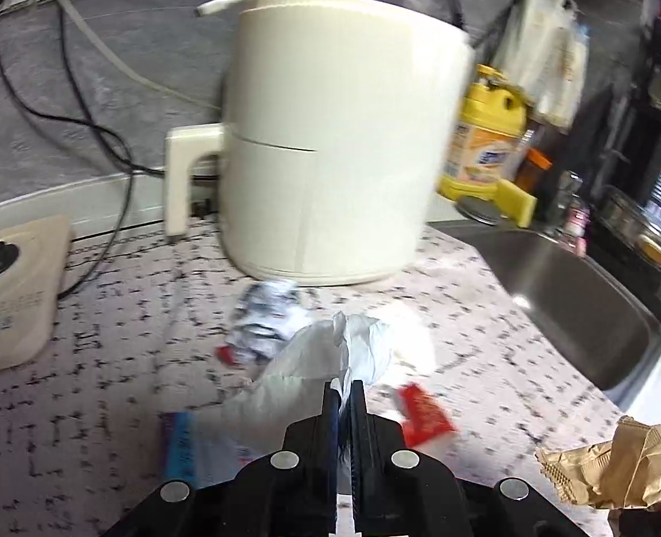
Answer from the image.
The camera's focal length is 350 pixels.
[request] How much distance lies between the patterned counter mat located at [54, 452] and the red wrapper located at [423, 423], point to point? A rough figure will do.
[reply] 260 mm.
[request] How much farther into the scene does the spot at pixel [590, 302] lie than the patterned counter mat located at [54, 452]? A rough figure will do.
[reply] 349 mm.
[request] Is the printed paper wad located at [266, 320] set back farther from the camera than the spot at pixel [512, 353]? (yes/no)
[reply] No.
